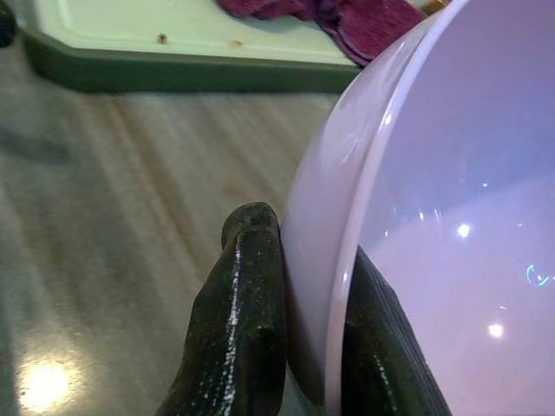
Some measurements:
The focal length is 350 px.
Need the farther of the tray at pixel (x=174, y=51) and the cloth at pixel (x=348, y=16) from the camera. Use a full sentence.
Of the tray at pixel (x=174, y=51) and the cloth at pixel (x=348, y=16), the more remote from the camera is the cloth.
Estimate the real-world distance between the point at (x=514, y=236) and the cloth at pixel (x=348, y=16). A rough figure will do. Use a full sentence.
Between the point at (x=514, y=236) and the cloth at pixel (x=348, y=16), the distance is 23 centimeters.
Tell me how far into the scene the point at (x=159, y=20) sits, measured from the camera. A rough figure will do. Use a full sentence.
Relative to the camera, the point at (x=159, y=20) sits at a depth of 24 centimeters.
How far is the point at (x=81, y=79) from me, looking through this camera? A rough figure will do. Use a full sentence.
The point at (x=81, y=79) has a depth from the camera of 21 centimeters.
